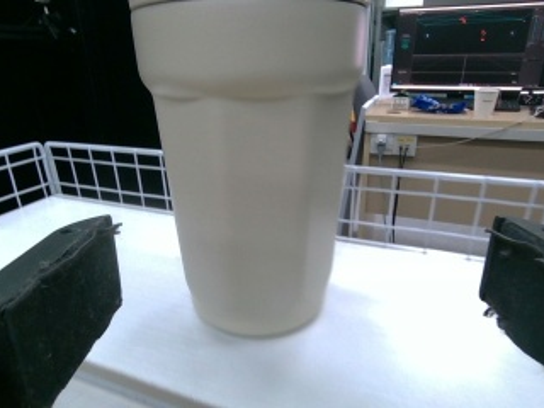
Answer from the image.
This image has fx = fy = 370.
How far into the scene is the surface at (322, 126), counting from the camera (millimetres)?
The surface at (322, 126) sits about 132 millimetres away.

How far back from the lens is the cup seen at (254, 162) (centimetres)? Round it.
The cup seen at (254, 162) sits about 13 centimetres away.

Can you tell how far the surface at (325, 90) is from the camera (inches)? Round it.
Depth: 5 inches.

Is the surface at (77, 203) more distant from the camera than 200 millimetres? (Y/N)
Y

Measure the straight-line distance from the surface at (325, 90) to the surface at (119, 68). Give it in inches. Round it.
Somewhere around 57 inches.

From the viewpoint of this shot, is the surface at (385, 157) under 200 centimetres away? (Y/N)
Y

